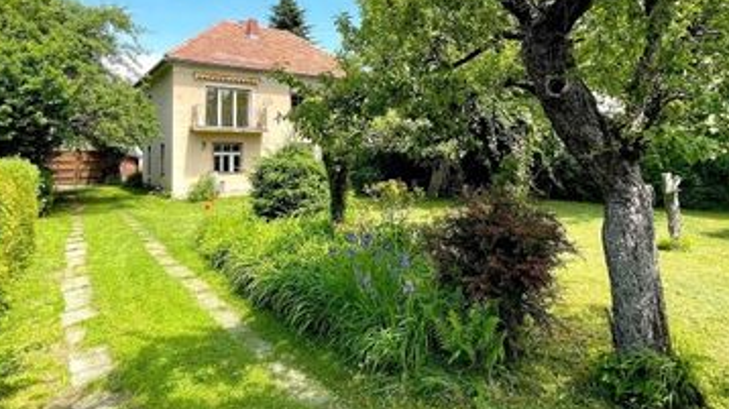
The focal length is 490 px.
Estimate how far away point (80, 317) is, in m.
5.746
